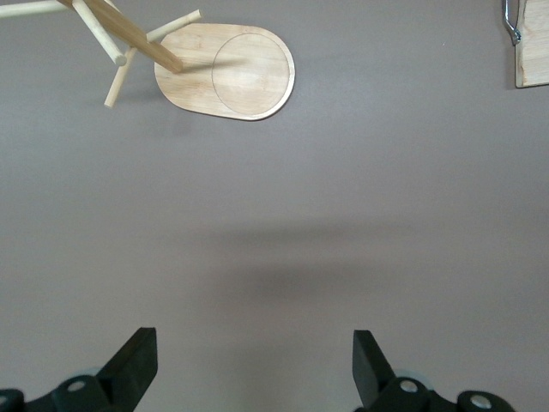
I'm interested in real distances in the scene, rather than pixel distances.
### Can you estimate how far pixel <449, 180> is from pixel <104, 301>?
about 62.5 centimeters

### Please identify which of pixel <306, 97> and pixel <104, 301> is nearest the camera.
pixel <306, 97>

### Estimate the distance that separates pixel <306, 97> and pixel <255, 112>.
about 8.3 centimeters

### How far is pixel <473, 301> away from pixel <253, 262>?
about 37.2 centimeters

### does pixel <255, 112> exceed 100 centimeters in distance from the camera
Yes or no?
no

### How far away from the viewer does pixel <423, 33> sit?
about 48.5 centimeters

